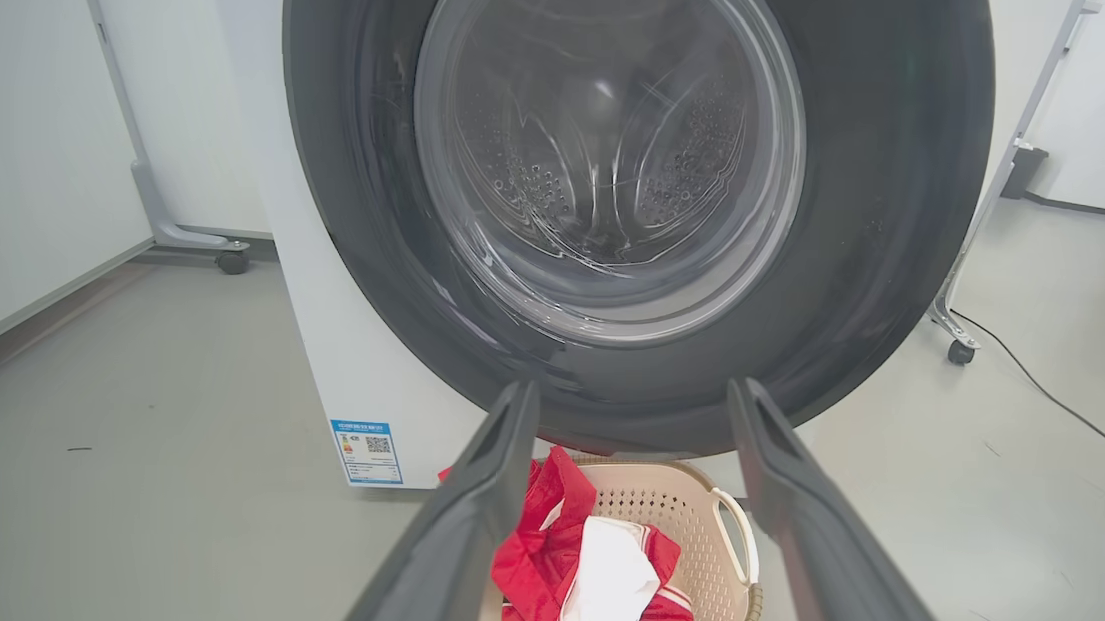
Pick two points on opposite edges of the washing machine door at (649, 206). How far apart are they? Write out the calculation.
Actual size ≈ 45.3 cm
Endpoints: (316, 206), (973, 206)
Size in the image = 973 - 316 = 657 px
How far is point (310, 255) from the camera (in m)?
0.418
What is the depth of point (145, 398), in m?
0.631
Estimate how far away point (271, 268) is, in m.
0.969
